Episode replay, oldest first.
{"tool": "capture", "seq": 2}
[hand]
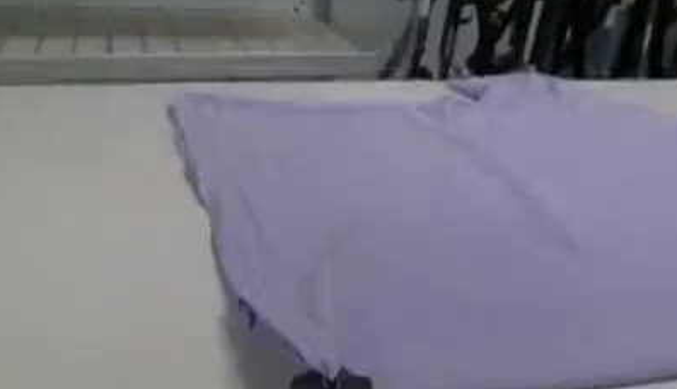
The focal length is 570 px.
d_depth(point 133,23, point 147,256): 80.1 cm
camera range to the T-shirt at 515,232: 38.4 cm
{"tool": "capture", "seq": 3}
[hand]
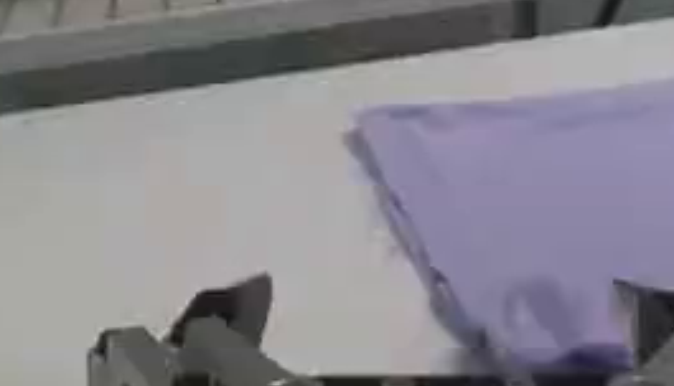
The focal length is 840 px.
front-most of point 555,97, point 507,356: Point 507,356
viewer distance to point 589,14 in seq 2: 153.9 cm
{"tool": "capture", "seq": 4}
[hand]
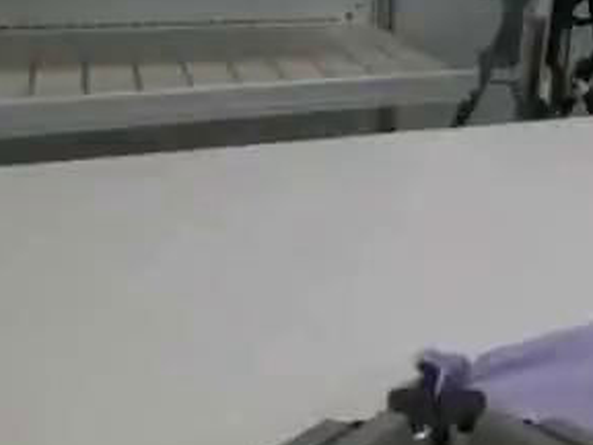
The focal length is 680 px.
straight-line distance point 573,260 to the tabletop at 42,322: 23.2 cm
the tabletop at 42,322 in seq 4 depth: 27.8 cm
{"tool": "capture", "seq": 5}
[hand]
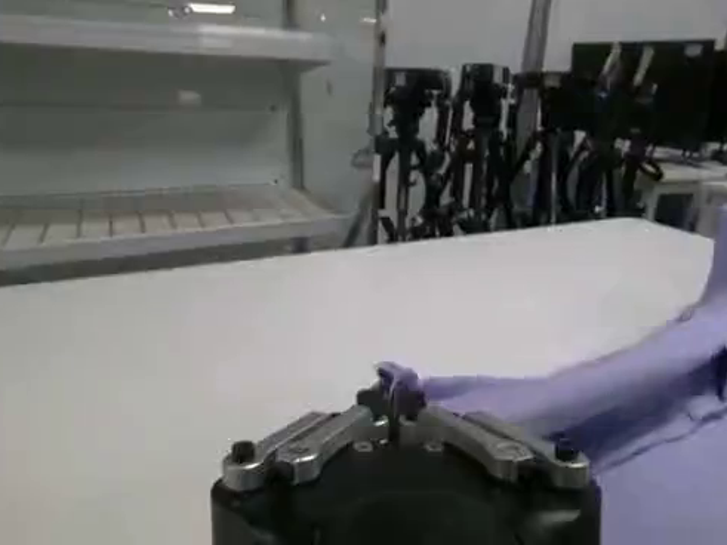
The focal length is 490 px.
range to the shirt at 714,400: 36.5 cm
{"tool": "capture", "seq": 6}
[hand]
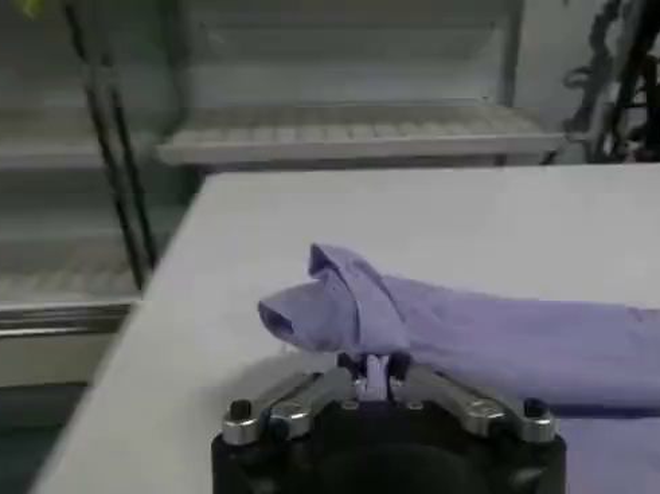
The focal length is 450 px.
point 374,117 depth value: 116.1 cm
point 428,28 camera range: 120.9 cm
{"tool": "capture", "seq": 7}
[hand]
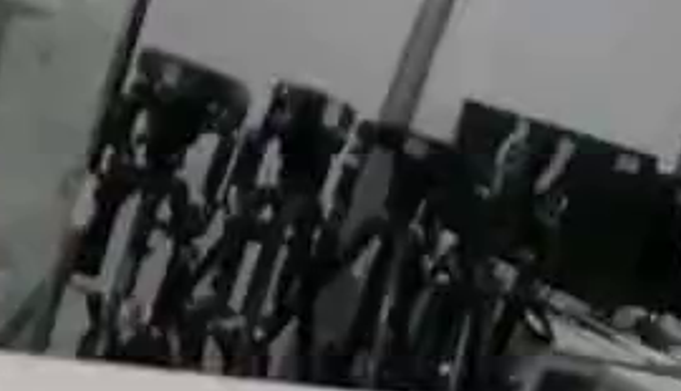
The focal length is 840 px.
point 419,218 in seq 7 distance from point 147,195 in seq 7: 58.0 cm
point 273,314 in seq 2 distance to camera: 27.4 cm
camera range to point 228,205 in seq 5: 117.0 cm
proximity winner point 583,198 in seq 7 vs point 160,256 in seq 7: Point 160,256 in seq 7
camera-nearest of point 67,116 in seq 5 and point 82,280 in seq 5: Point 82,280 in seq 5
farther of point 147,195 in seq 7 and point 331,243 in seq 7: Point 331,243 in seq 7
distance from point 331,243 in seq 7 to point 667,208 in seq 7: 89.0 cm
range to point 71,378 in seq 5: 38.6 cm
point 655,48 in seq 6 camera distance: 105.5 cm
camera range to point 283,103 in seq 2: 55.4 cm
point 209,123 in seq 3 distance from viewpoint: 49.5 cm
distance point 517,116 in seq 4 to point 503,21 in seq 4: 44.0 cm
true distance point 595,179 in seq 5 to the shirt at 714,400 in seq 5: 131.3 cm
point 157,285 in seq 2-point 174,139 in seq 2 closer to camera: Point 157,285 in seq 2
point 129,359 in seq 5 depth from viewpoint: 41.5 cm
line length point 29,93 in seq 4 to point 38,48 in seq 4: 19.1 cm
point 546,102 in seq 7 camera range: 245.6 cm
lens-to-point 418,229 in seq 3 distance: 37.3 cm
